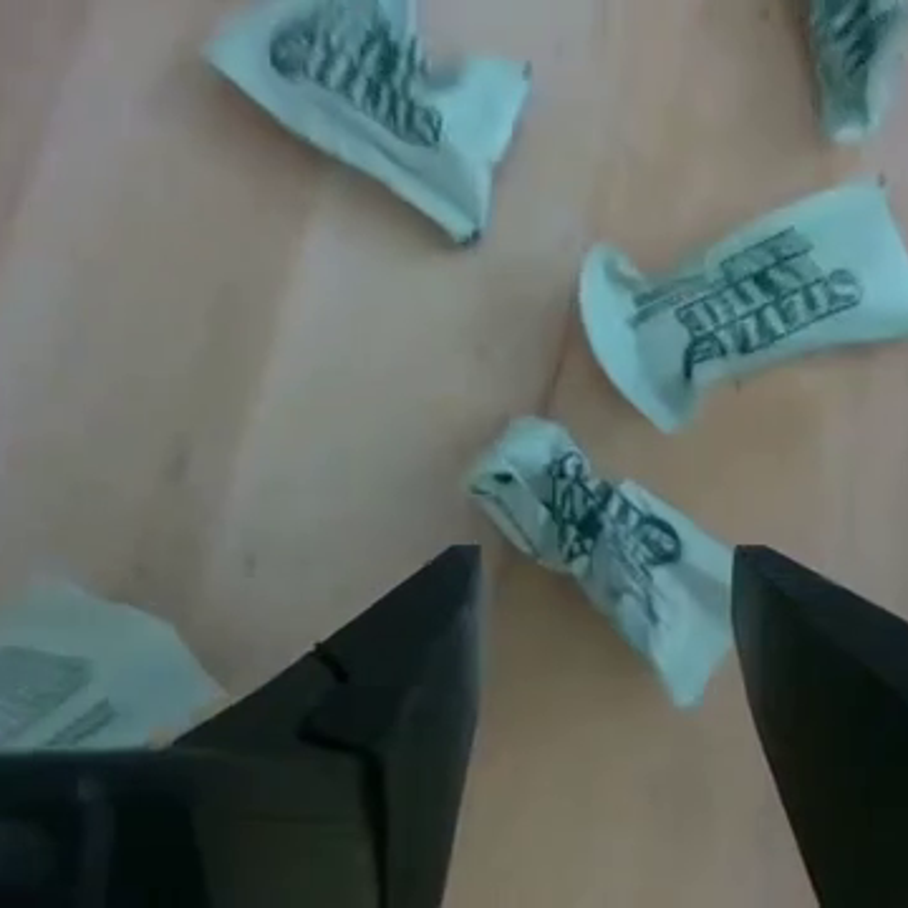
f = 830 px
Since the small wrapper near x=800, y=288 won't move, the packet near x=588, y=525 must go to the right in the image to meet it.
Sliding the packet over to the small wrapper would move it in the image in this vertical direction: up.
